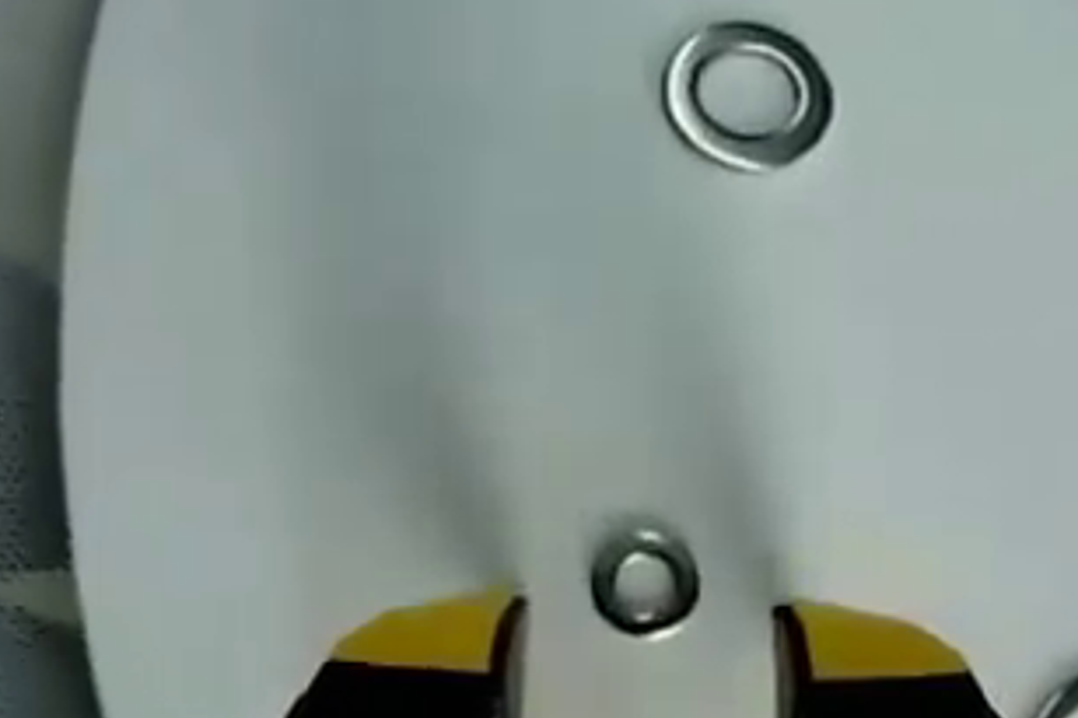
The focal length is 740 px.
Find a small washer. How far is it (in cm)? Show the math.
Location: (649, 579)
Edge pixels: (589, 579), (698, 579)
Size in the image = 698 - 589 = 109 px
True size ≈ 1.9 cm
Distance = focal length · true size / size in the image = 740 · 1.9 / 109 = 12.9 cm
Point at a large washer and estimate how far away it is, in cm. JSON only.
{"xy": [750, 96], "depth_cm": 14.8}
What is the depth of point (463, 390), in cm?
13.2
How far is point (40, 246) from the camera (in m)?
0.147
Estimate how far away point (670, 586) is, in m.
0.122
